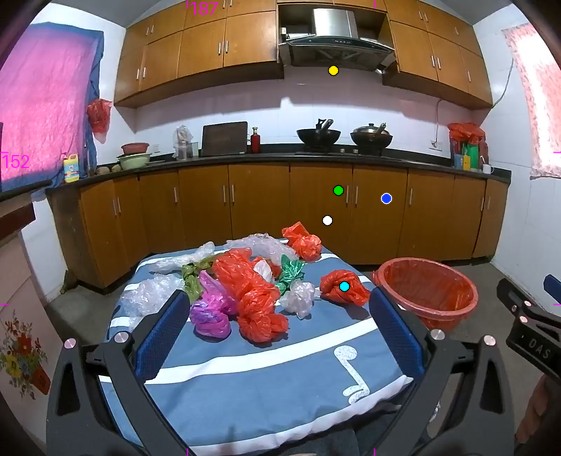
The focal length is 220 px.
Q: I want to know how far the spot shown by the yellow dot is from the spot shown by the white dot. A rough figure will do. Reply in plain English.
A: The straight-line distance between the spot shown by the yellow dot and the spot shown by the white dot is 1.3 m.
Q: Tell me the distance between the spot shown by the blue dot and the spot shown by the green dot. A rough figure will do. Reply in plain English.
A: From the spot shown by the blue dot to the spot shown by the green dot it is 0.3 m.
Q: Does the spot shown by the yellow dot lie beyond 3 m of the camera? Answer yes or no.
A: no
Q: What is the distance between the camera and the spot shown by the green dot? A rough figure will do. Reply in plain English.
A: The range from the camera to the spot shown by the green dot is 1.3 m.
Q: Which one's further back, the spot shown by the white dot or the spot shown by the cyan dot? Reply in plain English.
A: When the spot shown by the white dot and the spot shown by the cyan dot are compared by camera distance, the farther is the spot shown by the white dot.
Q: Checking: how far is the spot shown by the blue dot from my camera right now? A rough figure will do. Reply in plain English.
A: The distance between the lens and the spot shown by the blue dot is 1.2 m.
